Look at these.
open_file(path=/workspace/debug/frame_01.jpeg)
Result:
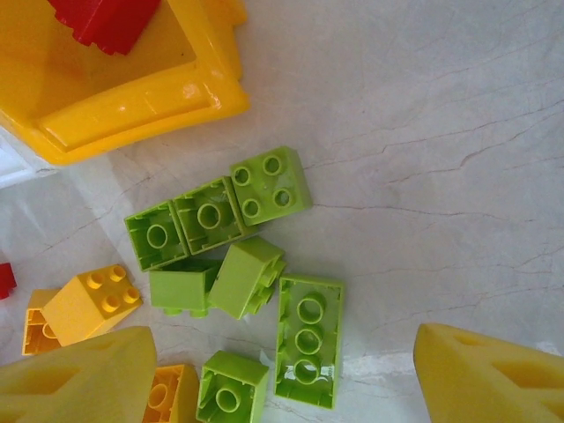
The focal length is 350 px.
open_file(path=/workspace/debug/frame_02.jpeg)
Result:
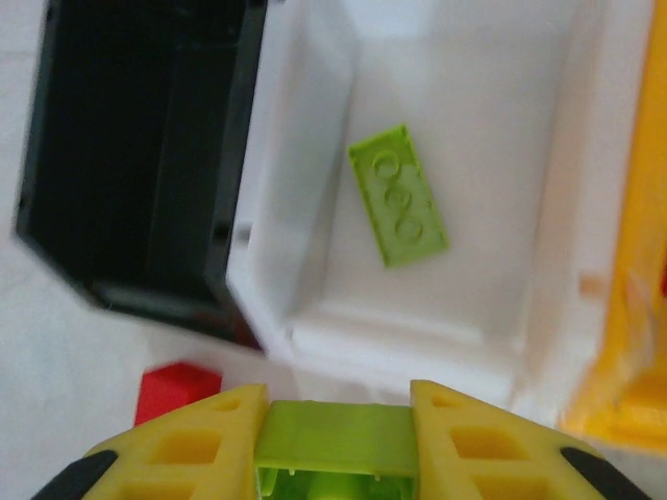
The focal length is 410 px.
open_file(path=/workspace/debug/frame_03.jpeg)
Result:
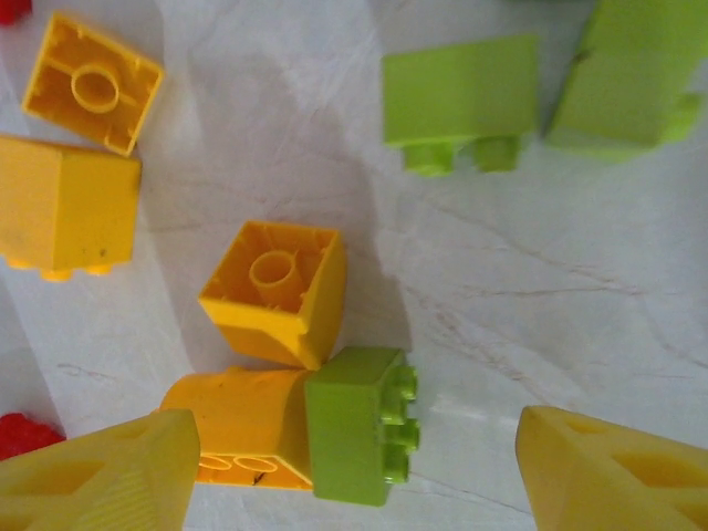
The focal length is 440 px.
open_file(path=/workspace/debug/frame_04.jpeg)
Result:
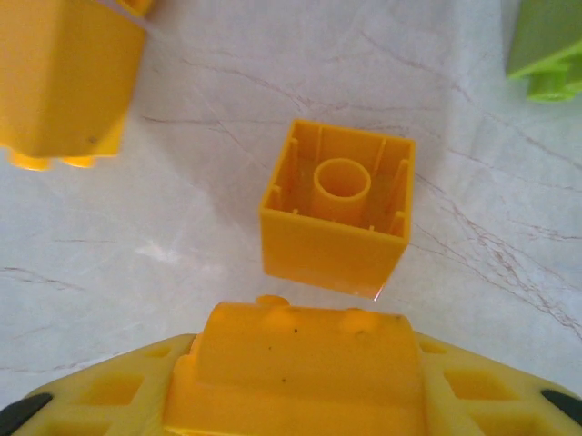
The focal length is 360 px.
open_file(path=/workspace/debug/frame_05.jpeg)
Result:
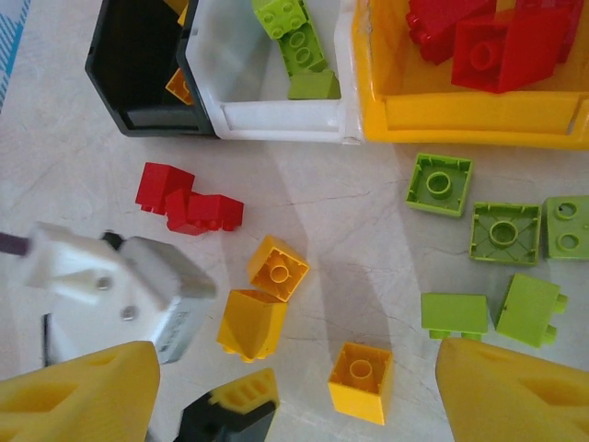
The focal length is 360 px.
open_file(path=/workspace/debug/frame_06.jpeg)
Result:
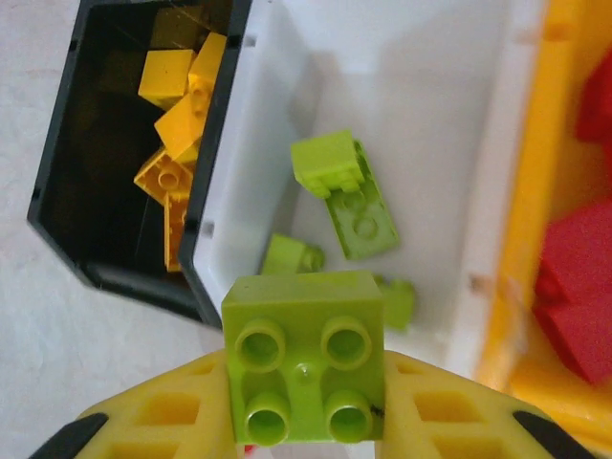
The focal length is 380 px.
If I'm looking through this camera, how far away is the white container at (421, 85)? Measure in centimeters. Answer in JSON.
{"estimate_cm": 21.8}
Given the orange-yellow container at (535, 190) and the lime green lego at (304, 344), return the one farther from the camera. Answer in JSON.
{"estimate": "orange-yellow container"}
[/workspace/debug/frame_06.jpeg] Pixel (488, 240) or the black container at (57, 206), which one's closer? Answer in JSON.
{"estimate": "pixel (488, 240)"}
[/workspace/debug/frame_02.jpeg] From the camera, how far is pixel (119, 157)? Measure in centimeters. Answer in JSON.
{"estimate_cm": 23.2}
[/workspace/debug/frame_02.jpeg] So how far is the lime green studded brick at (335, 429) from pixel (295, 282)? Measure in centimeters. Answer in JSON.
{"estimate_cm": 11.0}
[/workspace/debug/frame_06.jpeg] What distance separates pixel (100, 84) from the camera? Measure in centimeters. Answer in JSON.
{"estimate_cm": 23.2}
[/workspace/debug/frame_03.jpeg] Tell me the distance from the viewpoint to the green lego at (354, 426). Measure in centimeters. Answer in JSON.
{"estimate_cm": 10.6}
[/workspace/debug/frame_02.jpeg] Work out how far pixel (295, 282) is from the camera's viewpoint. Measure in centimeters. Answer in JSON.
{"estimate_cm": 18.6}
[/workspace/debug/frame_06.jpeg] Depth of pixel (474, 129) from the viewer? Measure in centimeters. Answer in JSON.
{"estimate_cm": 20.5}
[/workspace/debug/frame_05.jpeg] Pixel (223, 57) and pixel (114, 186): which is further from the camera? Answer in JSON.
{"estimate": "pixel (114, 186)"}
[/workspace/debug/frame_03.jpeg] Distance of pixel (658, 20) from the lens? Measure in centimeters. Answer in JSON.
{"estimate_cm": 7.6}
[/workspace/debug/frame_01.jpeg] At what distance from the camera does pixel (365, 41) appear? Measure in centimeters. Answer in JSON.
{"estimate_cm": 16.5}
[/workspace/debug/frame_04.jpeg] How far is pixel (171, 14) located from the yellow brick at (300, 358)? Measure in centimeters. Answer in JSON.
{"estimate_cm": 9.7}
